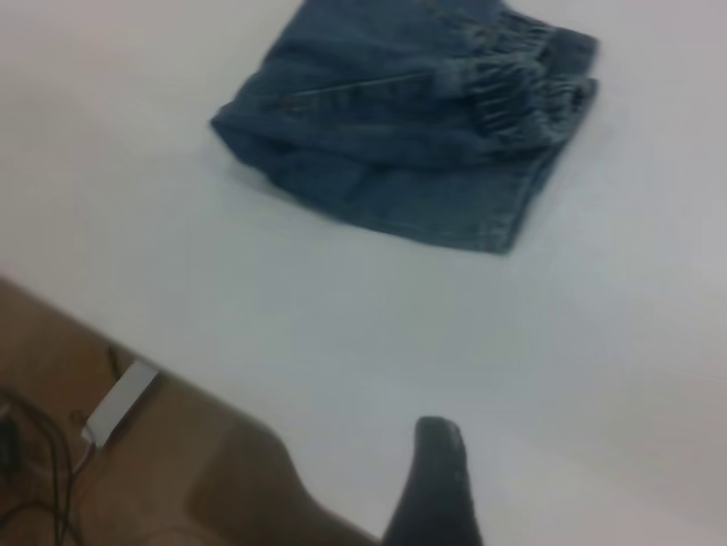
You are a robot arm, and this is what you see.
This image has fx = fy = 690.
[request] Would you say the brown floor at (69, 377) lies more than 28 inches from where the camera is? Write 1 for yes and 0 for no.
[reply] 1
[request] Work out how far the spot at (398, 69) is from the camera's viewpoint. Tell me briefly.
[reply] Somewhere near 22.1 inches.
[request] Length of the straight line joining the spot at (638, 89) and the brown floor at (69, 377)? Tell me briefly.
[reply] roughly 54.8 inches
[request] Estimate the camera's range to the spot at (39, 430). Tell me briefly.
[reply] Depth: 59.8 inches.
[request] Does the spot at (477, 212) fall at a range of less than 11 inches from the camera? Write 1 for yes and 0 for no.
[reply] 0
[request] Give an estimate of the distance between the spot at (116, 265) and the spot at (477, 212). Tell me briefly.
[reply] It's about 10.8 inches.
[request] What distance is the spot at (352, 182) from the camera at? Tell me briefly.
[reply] The spot at (352, 182) sits about 21.2 inches away.
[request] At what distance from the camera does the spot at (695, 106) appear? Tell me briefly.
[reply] Looks like 21.5 inches.
